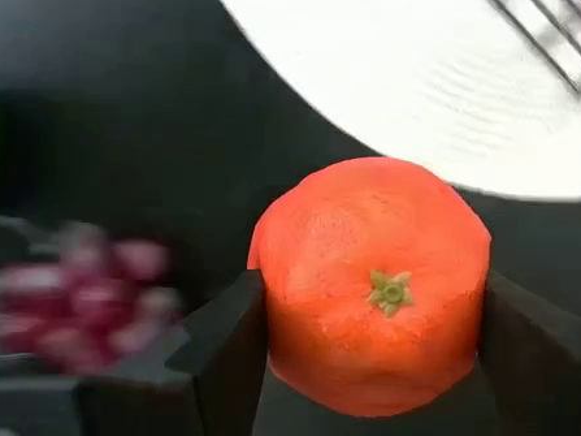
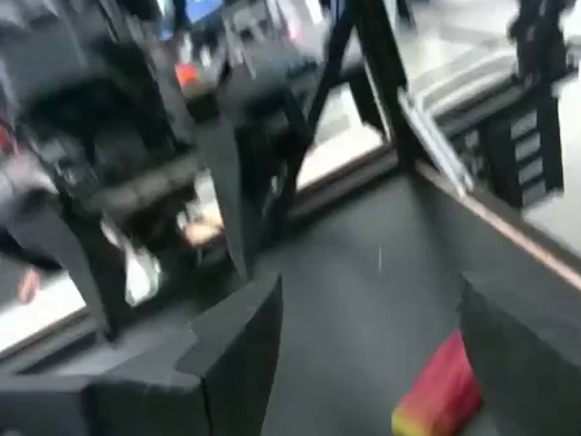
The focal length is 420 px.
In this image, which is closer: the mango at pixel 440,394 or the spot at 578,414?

spot at 578,414

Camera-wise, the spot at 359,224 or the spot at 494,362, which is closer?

spot at 494,362

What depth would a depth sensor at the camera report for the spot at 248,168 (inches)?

9.1

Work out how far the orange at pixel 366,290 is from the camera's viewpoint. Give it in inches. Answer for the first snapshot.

3.3

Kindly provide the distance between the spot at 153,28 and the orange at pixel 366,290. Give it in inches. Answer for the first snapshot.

5.9

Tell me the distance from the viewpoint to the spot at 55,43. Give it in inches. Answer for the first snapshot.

7.0

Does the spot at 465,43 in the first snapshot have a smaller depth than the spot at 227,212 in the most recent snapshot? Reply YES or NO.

YES

